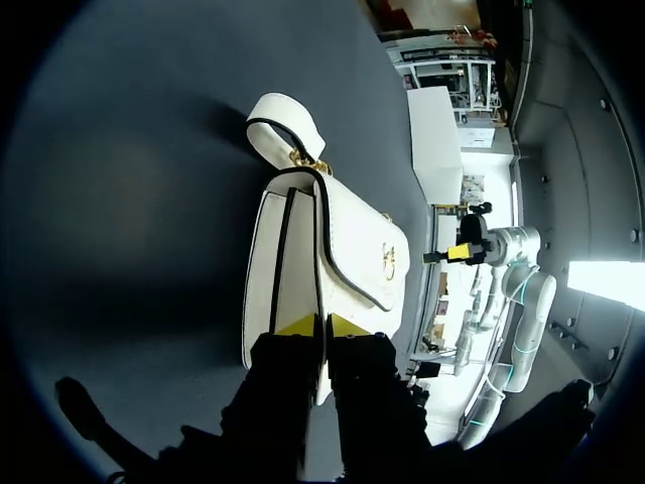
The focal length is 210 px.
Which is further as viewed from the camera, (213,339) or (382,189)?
(382,189)

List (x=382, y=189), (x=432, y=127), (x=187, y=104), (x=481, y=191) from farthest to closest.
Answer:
(x=481, y=191) → (x=432, y=127) → (x=382, y=189) → (x=187, y=104)

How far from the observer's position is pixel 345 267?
11.6cm

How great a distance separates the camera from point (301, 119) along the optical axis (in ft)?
0.386

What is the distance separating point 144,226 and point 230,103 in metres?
0.091

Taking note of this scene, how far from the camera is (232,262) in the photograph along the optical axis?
12.4 cm

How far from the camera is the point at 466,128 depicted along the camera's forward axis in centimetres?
329.1

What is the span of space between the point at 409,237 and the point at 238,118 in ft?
1.669

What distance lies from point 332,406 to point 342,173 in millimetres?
318

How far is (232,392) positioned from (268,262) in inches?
4.13

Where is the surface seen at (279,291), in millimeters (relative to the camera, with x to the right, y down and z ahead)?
(-25, 30, 120)

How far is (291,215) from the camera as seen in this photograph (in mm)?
126

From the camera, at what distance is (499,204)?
160.96 inches

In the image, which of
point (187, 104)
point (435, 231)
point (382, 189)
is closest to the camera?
point (187, 104)

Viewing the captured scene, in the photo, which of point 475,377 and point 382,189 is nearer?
point 382,189

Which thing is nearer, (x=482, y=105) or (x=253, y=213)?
(x=253, y=213)

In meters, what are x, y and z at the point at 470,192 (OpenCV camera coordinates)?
(3.923, -1.285, 4.571)

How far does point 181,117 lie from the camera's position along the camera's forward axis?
8.4 centimetres

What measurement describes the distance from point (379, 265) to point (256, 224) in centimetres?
9.1

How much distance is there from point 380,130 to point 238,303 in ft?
1.127

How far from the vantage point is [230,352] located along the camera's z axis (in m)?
0.121

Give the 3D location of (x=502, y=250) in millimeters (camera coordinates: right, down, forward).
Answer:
(430, 24, 374)

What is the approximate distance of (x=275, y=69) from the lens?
13.2 cm
